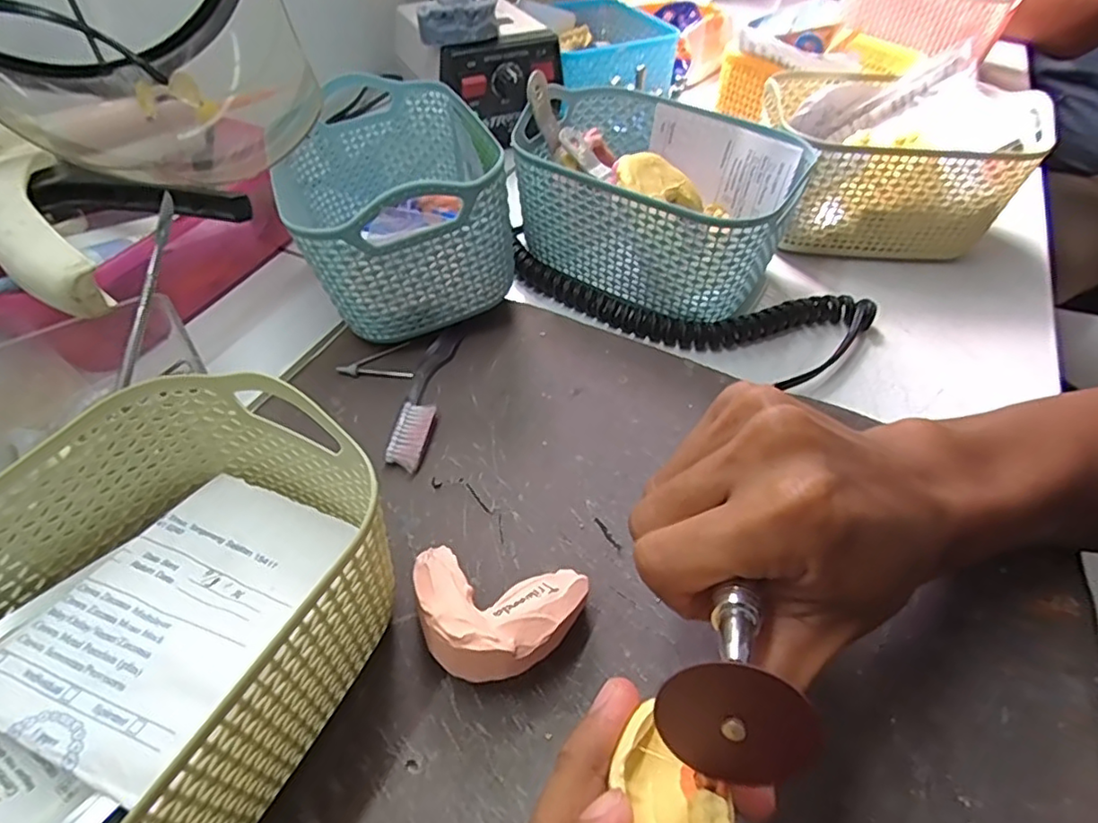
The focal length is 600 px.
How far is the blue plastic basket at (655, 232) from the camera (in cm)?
38.5
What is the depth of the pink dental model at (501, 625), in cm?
23.5
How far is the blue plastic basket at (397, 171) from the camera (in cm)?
36.7
